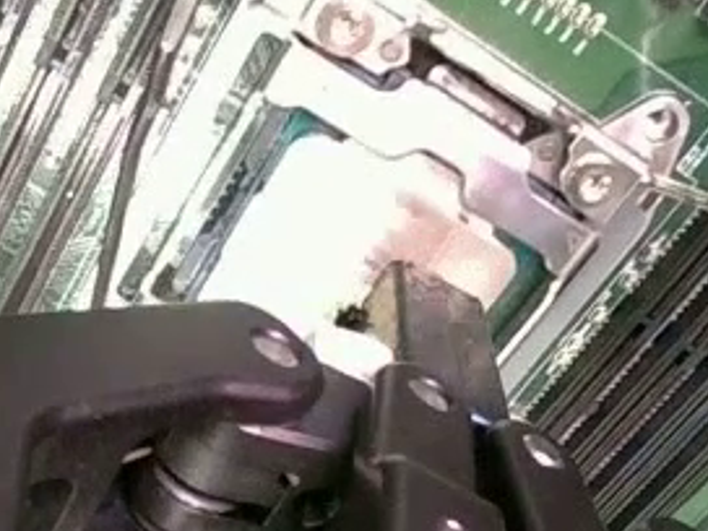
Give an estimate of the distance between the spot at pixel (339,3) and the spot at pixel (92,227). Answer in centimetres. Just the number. 5.5
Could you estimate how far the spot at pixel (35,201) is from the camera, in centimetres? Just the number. 17.0
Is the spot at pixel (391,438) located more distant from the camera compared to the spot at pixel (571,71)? No.
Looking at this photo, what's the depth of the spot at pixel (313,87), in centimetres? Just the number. 16.0
